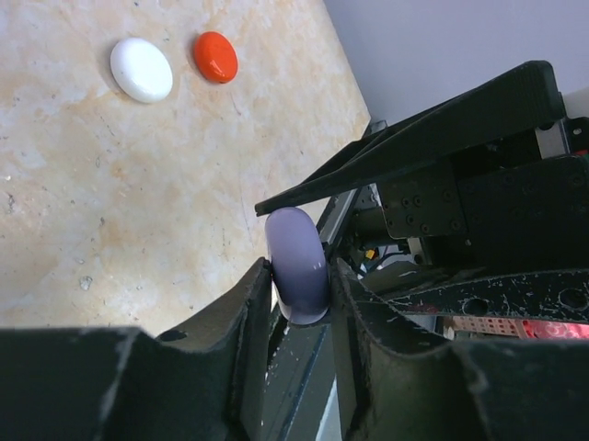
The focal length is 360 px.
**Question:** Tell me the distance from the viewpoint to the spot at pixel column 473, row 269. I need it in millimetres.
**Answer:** 157 mm

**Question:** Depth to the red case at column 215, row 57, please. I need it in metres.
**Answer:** 0.345 m

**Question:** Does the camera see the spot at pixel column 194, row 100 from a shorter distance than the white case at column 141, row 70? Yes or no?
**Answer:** No

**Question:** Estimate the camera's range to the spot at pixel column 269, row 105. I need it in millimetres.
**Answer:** 440 mm

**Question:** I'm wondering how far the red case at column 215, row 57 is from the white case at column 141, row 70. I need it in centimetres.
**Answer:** 9.3 cm

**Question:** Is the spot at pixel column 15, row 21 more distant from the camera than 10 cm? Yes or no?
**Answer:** Yes

